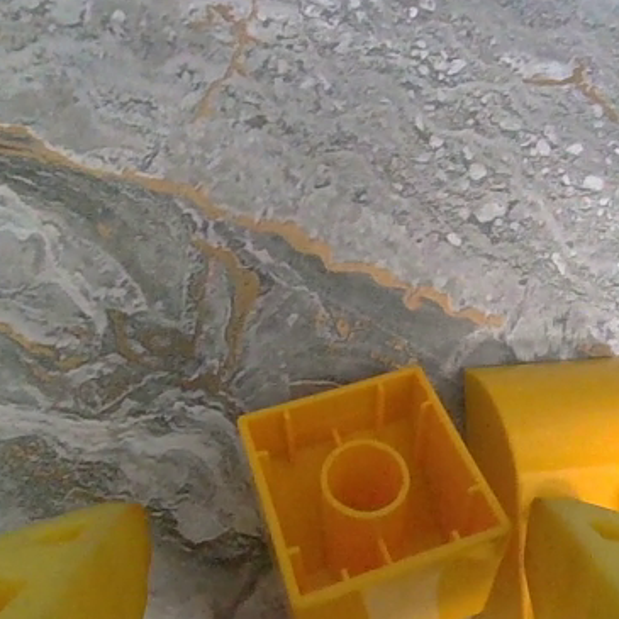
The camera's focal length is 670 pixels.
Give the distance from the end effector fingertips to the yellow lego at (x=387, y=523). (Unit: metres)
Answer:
0.008
